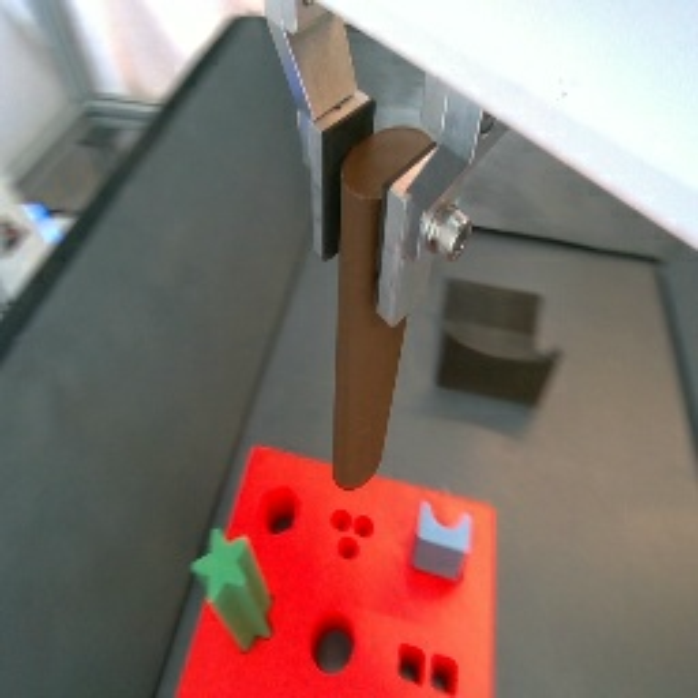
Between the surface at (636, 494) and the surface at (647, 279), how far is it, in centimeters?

Somewhere around 26.4 cm.

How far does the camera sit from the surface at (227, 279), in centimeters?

Looks like 51.1 cm.

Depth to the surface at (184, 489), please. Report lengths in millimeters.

420 mm.

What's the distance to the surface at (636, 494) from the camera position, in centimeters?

About 43.5 cm from the camera.

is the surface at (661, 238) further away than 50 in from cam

no

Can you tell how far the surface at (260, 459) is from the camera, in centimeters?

Maybe 41.4 cm.

